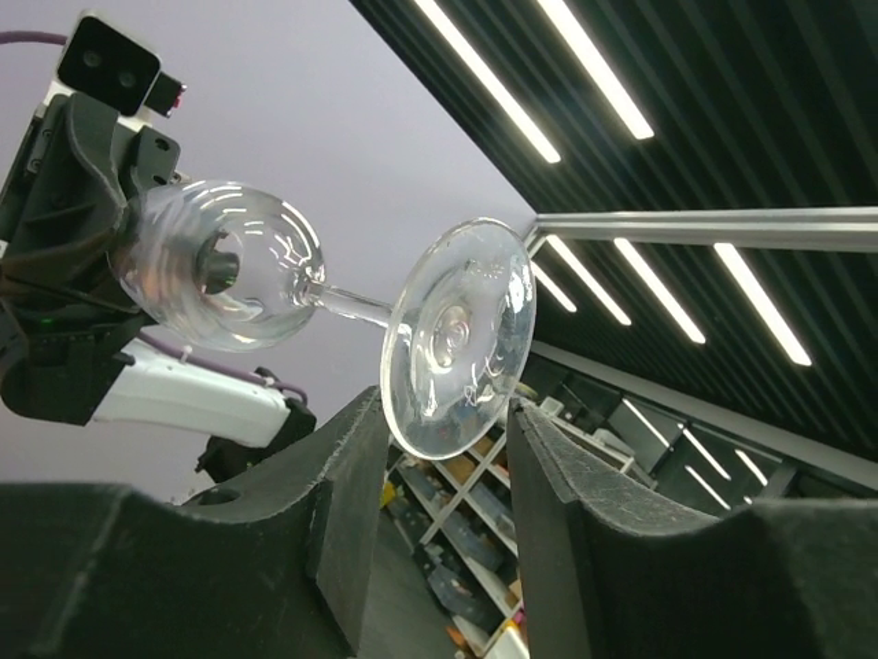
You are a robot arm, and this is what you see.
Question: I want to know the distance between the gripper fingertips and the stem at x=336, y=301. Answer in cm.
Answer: 6.3 centimetres

